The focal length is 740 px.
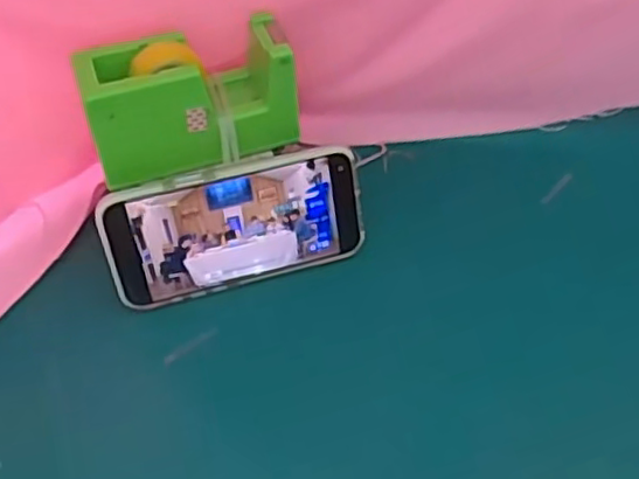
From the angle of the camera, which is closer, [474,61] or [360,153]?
[474,61]

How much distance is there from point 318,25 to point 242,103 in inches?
3.13

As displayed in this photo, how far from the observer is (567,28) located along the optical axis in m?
0.522

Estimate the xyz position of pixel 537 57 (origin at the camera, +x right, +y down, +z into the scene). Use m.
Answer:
(0.158, -0.131, 0.526)

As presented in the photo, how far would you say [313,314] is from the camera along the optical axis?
534 millimetres

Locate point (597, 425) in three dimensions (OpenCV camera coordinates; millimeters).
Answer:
(183, 122, 476)

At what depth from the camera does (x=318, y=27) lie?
513 millimetres

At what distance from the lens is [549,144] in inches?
22.28

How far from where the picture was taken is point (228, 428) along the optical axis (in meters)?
0.499

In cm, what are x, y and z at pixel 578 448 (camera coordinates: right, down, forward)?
(17.1, 13.8, 47.9)

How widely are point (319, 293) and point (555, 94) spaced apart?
9.07 inches

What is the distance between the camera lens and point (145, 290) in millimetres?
472

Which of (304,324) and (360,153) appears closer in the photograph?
(304,324)

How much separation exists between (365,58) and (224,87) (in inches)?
4.09

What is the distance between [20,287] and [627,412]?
1.329 ft

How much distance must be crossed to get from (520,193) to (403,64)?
0.126m

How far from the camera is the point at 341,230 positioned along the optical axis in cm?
49.3

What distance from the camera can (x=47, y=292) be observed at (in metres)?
0.495

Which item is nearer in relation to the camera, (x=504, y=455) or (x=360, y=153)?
(x=504, y=455)

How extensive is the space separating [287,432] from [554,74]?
32.2cm

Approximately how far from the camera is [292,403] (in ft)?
1.706
